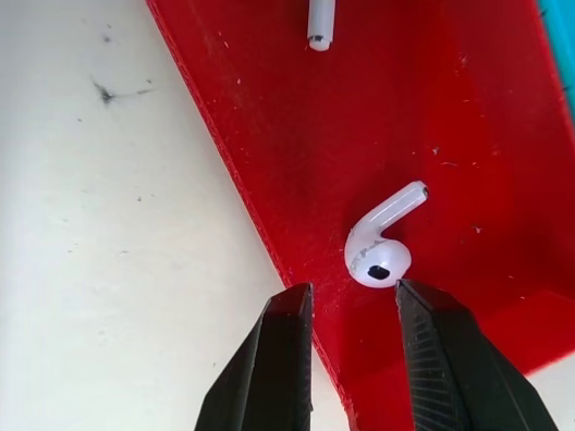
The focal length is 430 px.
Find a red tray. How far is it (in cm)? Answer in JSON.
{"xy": [438, 93], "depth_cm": 13.0}
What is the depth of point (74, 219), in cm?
12.3
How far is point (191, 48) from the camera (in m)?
0.117
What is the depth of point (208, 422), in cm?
6.2
